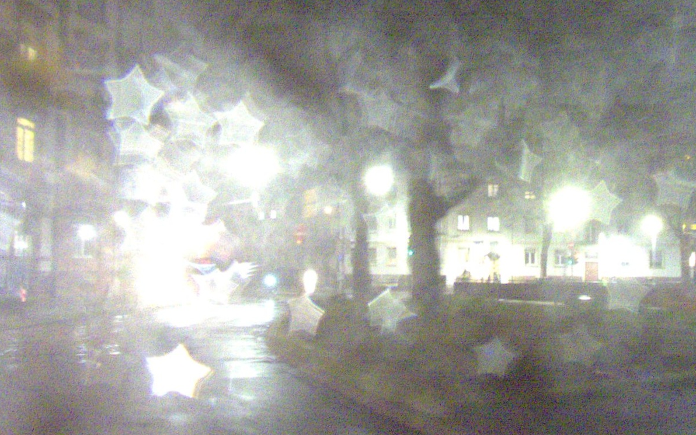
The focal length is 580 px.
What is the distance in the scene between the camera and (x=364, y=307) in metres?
15.4

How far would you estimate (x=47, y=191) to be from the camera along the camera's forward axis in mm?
26655

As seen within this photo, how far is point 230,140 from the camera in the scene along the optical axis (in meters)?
15.4

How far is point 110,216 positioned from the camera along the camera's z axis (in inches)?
1178

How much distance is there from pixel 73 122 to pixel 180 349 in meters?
20.2

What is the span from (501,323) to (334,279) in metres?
50.1

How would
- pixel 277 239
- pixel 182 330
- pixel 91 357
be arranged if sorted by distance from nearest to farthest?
pixel 91 357
pixel 182 330
pixel 277 239

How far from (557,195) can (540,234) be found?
5.06 metres

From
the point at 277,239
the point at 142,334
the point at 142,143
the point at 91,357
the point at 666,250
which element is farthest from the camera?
the point at 277,239

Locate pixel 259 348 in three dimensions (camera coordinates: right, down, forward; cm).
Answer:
(-174, 256, 1193)

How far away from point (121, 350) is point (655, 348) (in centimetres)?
927

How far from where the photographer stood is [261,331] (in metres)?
15.0

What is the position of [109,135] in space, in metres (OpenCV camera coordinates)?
(-11.32, -3.78, 30.08)

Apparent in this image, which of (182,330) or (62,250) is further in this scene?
(62,250)

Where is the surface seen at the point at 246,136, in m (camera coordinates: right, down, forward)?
(-2.34, -1.85, 14.43)

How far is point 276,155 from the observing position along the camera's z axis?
59.4 feet

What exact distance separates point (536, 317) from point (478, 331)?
115 centimetres

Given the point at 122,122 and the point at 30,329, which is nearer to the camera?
the point at 30,329

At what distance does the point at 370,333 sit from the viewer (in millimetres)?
9947

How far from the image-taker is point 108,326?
641 inches

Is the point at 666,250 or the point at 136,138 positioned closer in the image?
the point at 136,138

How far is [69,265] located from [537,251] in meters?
38.8

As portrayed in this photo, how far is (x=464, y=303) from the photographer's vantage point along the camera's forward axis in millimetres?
12230
